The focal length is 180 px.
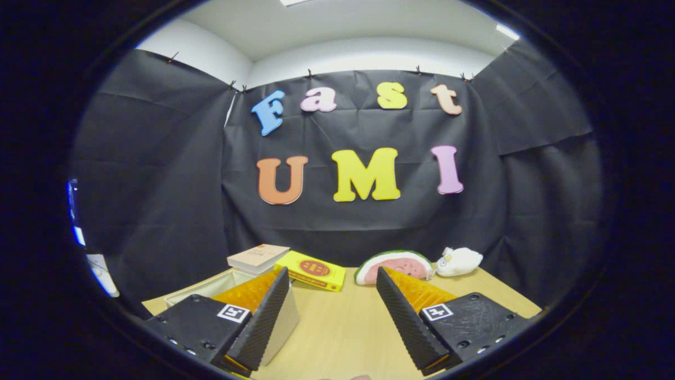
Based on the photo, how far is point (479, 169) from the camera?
797mm

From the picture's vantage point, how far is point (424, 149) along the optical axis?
89.5cm

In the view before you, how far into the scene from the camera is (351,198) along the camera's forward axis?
950mm

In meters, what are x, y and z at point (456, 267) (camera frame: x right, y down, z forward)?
(0.456, 0.339, 0.509)

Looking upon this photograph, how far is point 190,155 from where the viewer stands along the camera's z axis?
0.784m

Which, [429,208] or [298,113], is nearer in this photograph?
[429,208]

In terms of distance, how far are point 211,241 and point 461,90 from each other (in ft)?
6.522

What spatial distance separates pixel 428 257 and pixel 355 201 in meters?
0.563

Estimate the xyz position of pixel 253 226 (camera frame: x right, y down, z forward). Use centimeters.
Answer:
(-51.0, 25.5, 99.2)

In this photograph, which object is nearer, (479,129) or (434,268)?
(434,268)

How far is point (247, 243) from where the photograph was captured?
1016 mm

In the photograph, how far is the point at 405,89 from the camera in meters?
0.918

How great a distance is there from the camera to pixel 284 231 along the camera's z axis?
3.222ft

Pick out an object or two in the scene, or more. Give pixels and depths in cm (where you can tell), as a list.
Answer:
- watermelon toy (394, 264): 58.7 cm
- book (259, 258): 63.0 cm
- white plush (459, 261): 51.7 cm
- bare table (344, 332)
- box (221, 282): 34.9 cm
- yellow pack (311, 270): 60.0 cm

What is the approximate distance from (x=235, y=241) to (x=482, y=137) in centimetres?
173.9

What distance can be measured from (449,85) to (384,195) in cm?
98.6

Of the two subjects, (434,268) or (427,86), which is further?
(427,86)

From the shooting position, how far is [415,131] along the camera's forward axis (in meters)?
0.908
